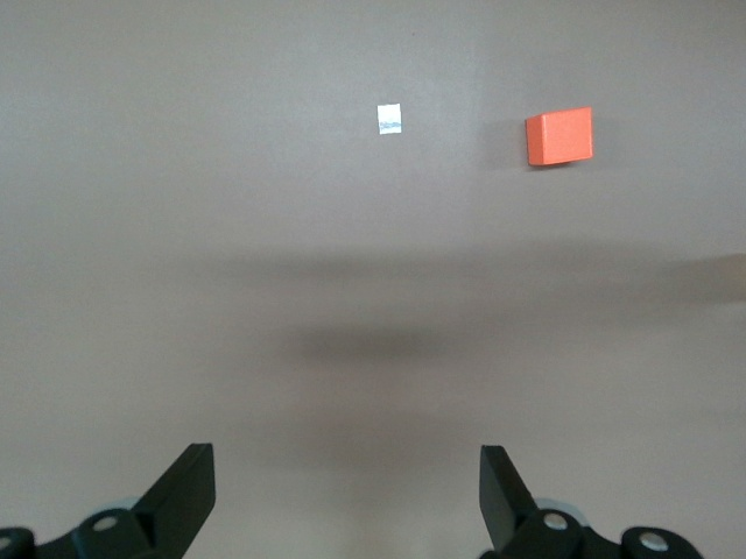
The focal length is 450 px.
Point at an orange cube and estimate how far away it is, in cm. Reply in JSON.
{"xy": [557, 134], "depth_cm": 44.6}
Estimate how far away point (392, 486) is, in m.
0.595
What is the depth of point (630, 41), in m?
0.468
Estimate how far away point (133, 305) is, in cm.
53.5
